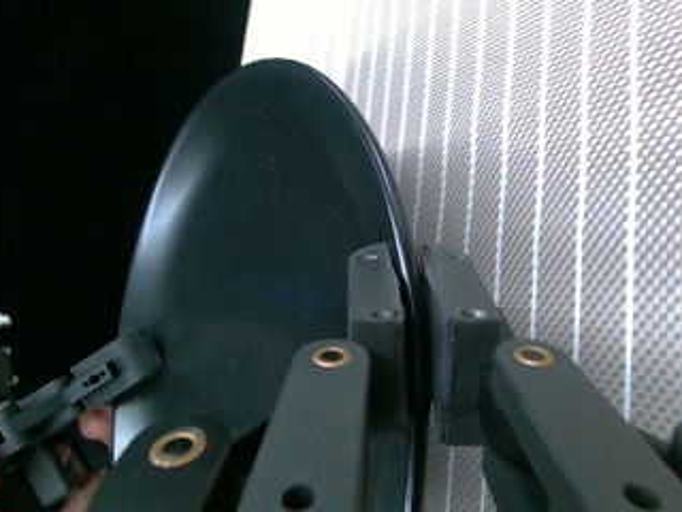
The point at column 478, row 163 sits 149 mm from the camera.
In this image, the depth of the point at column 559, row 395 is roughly 59 mm.
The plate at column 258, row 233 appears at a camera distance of 190 mm.
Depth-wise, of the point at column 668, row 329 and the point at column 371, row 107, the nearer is the point at column 668, row 329.
